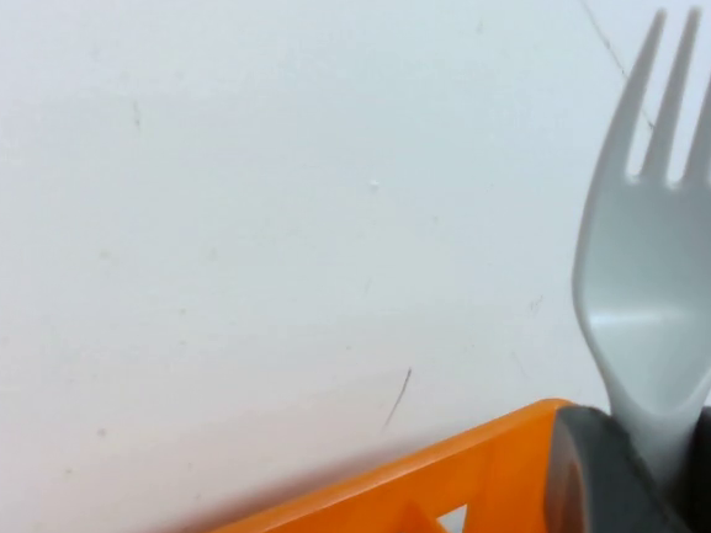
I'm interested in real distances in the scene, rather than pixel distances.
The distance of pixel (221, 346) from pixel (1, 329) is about 7 cm.
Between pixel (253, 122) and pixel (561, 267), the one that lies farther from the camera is pixel (561, 267).
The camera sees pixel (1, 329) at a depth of 21 cm.
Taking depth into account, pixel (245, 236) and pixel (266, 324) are 4 cm apart.
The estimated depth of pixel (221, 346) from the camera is 25 cm.
